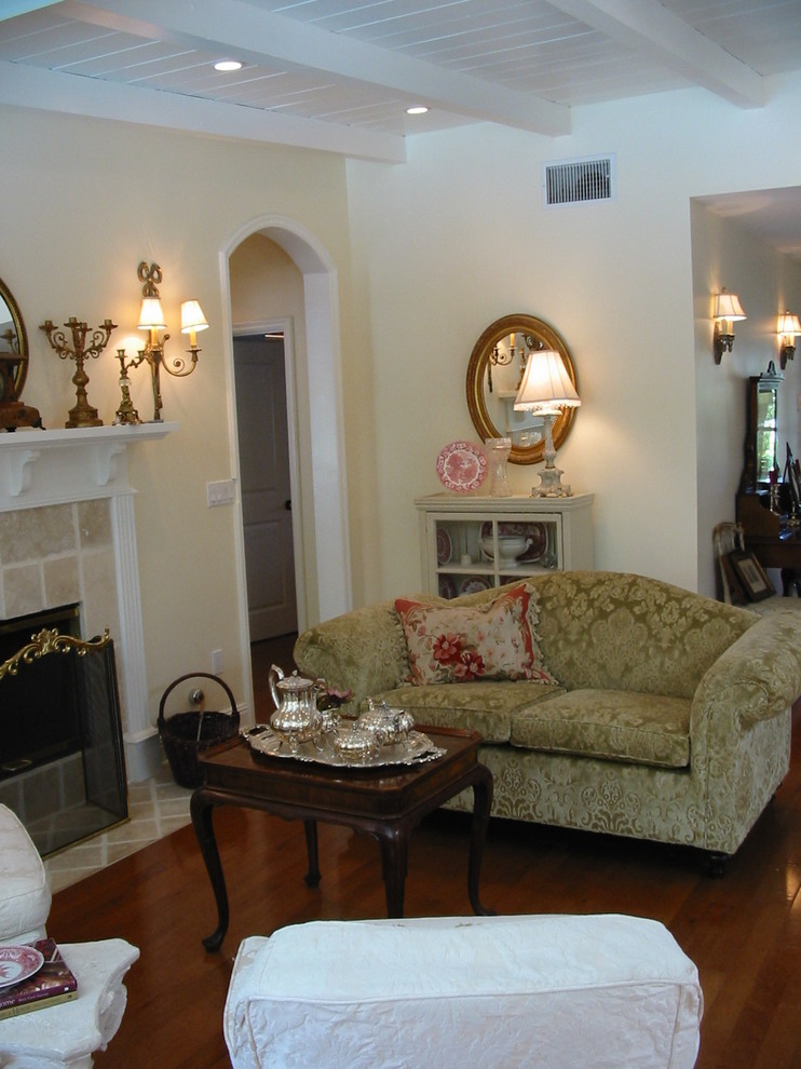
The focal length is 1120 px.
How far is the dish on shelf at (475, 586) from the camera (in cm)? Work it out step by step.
Edge pixels: (458, 594), (491, 584)
Real size ≈ 17.3 cm
Size in the image = sqrt((491 - 458)^2 + (594 - 584)^2) = 34 px
Distance = focal length * real size / size in the image = 1120 * 17.3 / 34 = 569.9 cm
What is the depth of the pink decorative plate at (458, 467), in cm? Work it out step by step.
Edge pixels: (461, 440), (461, 494)
Real size ≈ 26.6 cm
Size in the image = 494 - 440 = 54 px
Distance = focal length * real size / size in the image = 1120 * 26.6 / 54 = 551.7 cm
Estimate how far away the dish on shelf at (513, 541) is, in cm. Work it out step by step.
Edge pixels: (479, 543), (548, 544)
Real size ≈ 32.9 cm
Size in the image = sqrt((548 - 479)^2 + (544 - 543)^2) = 69 px
Distance = focal length * real size / size in the image = 1120 * 32.9 / 69 = 534.0 cm
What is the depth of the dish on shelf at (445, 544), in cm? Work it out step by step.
Edge pixels: (441, 526), (443, 565)
Real size ≈ 19.4 cm
Size in the image = sqrt((443 - 441)^2 + (565 - 526)^2) = 39 px
Distance = focal length * real size / size in the image = 1120 * 19.4 / 39 = 557.1 cm
